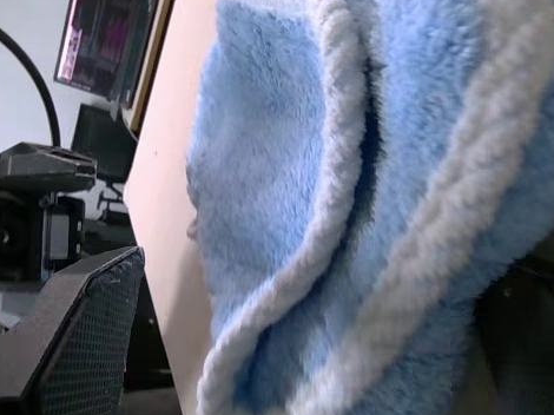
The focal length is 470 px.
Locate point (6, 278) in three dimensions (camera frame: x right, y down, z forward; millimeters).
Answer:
(-109, 29, 181)

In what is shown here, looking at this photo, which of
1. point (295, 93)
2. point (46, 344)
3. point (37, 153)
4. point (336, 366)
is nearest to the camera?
point (46, 344)

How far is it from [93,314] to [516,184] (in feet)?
0.221

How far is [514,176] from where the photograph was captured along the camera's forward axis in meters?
0.068

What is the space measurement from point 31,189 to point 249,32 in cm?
11.3

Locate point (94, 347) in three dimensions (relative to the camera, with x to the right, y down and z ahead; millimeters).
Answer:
(-29, 22, 72)

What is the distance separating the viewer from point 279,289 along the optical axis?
89 mm

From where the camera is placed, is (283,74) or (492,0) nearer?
(492,0)

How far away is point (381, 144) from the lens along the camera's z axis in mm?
79

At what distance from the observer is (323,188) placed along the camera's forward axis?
0.085 meters

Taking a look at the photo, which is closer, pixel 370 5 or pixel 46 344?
pixel 46 344

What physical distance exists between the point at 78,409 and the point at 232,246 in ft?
0.249

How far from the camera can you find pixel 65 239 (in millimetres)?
196

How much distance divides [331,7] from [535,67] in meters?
0.038

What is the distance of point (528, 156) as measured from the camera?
0.067 meters

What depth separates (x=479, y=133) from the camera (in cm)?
6.6

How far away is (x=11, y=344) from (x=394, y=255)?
58 millimetres

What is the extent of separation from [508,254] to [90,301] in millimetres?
66

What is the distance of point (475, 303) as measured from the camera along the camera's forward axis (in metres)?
0.083

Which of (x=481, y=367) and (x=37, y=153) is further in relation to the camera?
(x=37, y=153)

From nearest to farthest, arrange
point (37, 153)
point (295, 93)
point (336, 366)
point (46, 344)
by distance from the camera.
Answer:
point (46, 344)
point (336, 366)
point (295, 93)
point (37, 153)

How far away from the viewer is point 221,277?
140 millimetres

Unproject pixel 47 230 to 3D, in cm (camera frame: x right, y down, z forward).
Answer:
(-9.6, 1.0, 19.0)
